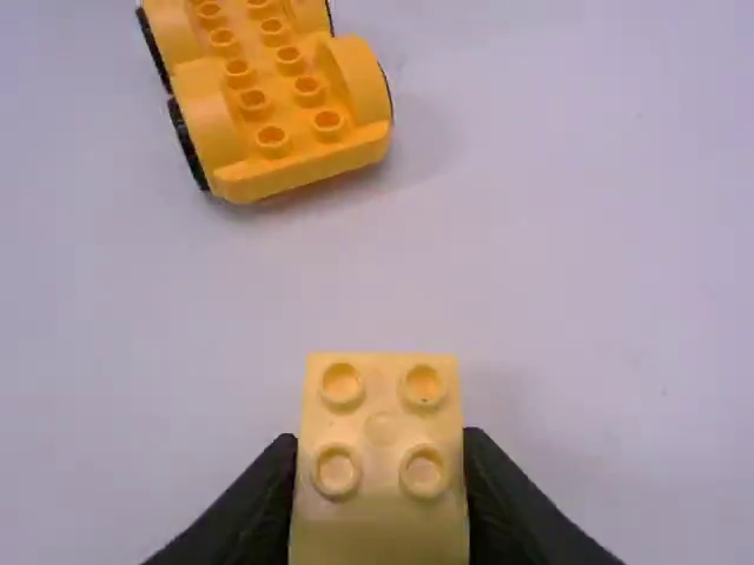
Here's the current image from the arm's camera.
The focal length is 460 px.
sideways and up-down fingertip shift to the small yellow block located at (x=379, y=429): Left 0.000 meters; up 0.010 meters.
